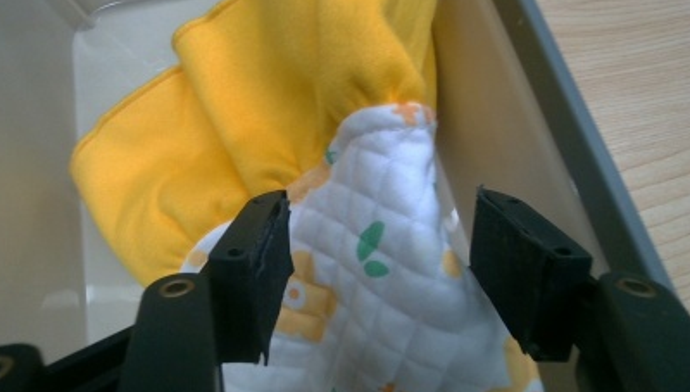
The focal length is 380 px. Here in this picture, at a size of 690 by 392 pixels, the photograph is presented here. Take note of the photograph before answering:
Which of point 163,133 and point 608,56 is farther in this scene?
point 608,56

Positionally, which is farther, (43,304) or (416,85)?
(43,304)

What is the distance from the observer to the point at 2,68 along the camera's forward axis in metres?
0.151

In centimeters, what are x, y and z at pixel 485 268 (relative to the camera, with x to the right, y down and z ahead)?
(3.2, 1.7, 8.6)

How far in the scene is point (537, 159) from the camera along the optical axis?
115 millimetres

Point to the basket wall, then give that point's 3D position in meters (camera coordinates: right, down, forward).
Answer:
[511,101], at (0.054, -0.031, 0.122)

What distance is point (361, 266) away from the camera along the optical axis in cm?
10.2

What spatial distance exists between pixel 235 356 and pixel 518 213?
0.212 feet

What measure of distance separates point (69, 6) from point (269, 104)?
14.4 cm

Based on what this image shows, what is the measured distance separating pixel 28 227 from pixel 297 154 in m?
0.111

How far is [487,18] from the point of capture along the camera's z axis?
12.5 cm

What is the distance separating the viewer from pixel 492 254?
8.4 cm

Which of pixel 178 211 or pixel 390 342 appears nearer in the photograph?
pixel 390 342

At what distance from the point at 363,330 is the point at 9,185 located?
143 mm

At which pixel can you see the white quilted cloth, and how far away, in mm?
(392, 240), 93 mm

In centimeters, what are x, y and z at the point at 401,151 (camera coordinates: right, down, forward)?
(1.4, -1.1, 9.3)

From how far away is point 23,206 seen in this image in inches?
5.67

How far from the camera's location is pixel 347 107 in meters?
0.098

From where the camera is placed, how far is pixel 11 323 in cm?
12.7

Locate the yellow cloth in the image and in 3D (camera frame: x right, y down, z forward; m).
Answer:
[263, 85], at (-0.029, -0.039, 0.133)
